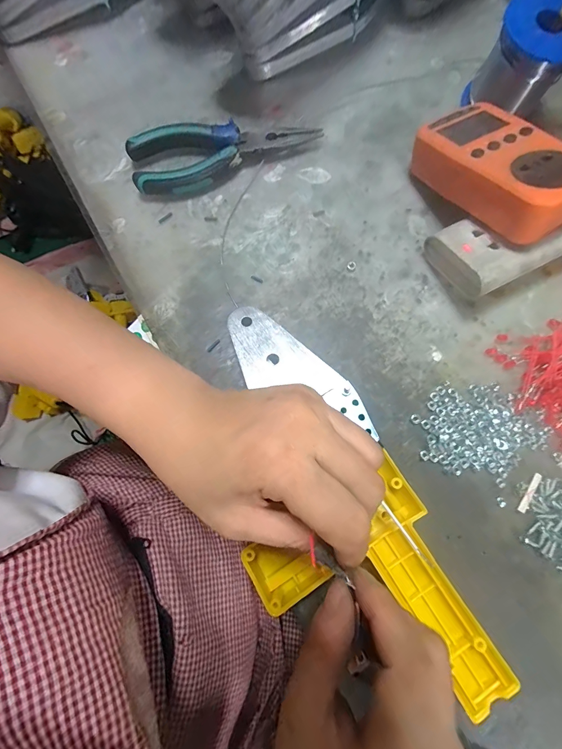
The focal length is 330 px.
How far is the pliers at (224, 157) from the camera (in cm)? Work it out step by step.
Opposite edges: (130, 159), (322, 131)
True size across the view: about 16.4 cm
Size in pixels = sqrt((322 - 130)^2 + (159 - 131)^2) = 194 px
Depth = focal length * true size / size in pixels = 330 * 16.4 / 194 = 27.9 cm
